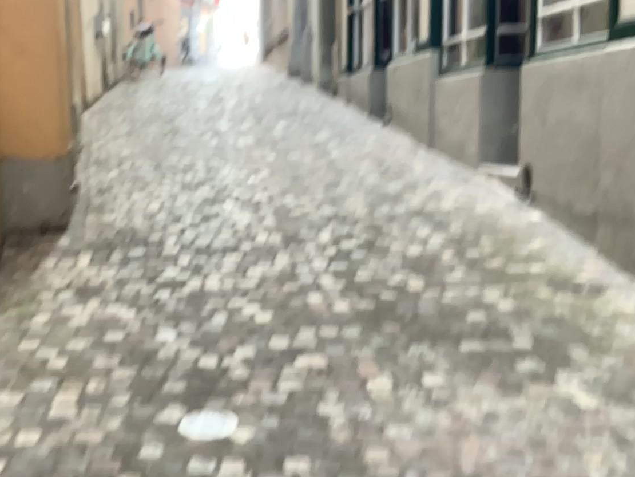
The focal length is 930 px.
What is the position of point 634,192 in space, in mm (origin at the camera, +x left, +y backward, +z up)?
(-1478, -4525, 213)

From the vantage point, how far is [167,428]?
3.02m

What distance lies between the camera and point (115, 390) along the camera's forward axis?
3292mm

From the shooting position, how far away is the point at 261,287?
4538 mm

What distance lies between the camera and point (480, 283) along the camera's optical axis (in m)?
4.65

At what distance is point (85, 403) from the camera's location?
3.17 metres

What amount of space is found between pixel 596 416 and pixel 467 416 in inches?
16.9

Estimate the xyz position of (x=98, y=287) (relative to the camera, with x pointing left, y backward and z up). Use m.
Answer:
(1.08, -4.49, -0.24)

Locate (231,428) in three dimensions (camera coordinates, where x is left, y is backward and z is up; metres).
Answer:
(0.28, -3.05, -0.63)

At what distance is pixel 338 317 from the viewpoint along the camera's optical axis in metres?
4.17

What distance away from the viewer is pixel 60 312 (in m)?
4.10

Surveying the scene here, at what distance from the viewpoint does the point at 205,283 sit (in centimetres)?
458

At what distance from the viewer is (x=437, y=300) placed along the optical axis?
174 inches
